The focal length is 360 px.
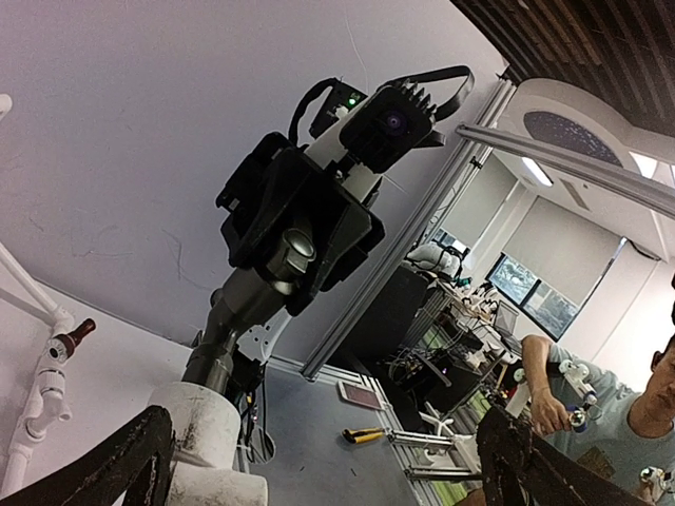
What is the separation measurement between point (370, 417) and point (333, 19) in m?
0.959

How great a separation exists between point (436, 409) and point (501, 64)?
2634 mm

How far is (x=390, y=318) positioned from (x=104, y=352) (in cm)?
135.1

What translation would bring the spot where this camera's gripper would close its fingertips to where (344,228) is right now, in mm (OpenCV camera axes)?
(9, -62, 102)

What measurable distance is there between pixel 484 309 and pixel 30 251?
9.626ft

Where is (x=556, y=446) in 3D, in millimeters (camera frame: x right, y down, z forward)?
(661, 578, 784)

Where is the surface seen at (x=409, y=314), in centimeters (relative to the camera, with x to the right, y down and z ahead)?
(40.7, 33.8, 174.0)

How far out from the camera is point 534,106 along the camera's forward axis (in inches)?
100.07

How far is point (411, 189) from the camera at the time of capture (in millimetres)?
792

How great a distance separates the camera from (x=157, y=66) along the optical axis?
54.8cm

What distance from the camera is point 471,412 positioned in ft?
10.400

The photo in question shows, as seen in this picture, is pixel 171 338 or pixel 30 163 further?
pixel 171 338

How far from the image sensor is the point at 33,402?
346 mm

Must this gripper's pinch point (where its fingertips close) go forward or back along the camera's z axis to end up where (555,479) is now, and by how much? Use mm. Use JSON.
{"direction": "back", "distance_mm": 39}

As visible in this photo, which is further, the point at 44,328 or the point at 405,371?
the point at 405,371

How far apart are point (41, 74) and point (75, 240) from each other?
13.80 inches

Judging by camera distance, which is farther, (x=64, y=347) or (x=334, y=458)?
(x=334, y=458)

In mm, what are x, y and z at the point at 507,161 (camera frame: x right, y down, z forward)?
(2662, -1258, 4774)

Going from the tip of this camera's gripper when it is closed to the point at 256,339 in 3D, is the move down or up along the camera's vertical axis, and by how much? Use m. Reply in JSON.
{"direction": "down", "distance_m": 0.107}

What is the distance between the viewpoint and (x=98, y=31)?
1.590 feet

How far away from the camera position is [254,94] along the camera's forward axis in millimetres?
618

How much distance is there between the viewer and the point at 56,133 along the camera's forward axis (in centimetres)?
53.3

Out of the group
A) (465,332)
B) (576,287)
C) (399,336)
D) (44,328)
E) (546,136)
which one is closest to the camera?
(44,328)

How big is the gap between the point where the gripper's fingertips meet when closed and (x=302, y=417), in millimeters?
749

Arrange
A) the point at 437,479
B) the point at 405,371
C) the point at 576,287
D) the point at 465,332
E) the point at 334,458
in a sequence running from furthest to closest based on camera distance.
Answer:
the point at 576,287 → the point at 465,332 → the point at 405,371 → the point at 437,479 → the point at 334,458

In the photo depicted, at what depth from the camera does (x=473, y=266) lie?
17.768 ft

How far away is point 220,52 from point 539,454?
688mm
